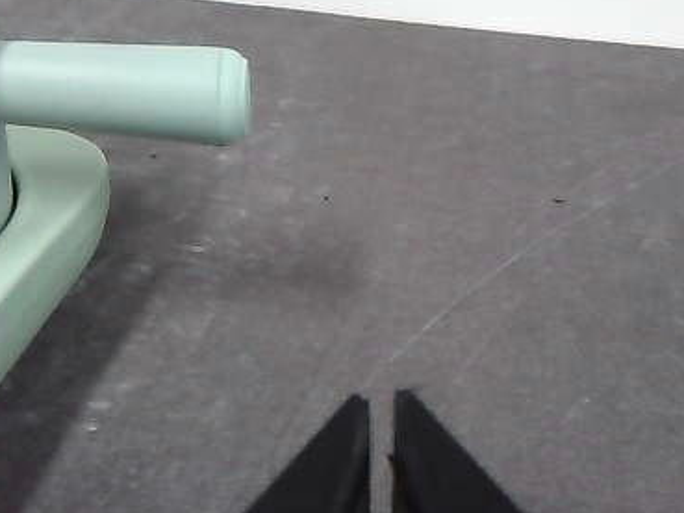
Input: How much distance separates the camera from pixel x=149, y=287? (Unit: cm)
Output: From where the picture was taken, pixel x=149, y=287 is about 37.1 centimetres away.
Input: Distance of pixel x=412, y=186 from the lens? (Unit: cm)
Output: In this image, the depth of pixel x=412, y=186 is roughly 46.3 centimetres.
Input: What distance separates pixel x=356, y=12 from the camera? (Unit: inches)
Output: Pixel x=356, y=12 lies at roughly 28.2 inches from the camera.
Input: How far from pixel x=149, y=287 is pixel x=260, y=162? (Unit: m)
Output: Taking depth into account, pixel x=260, y=162 and pixel x=149, y=287 are 0.131 metres apart.
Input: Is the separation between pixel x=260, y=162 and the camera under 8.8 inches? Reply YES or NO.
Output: NO
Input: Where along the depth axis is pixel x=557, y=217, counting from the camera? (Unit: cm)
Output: From the viewpoint of this photo, pixel x=557, y=217 is 44.1 centimetres away.
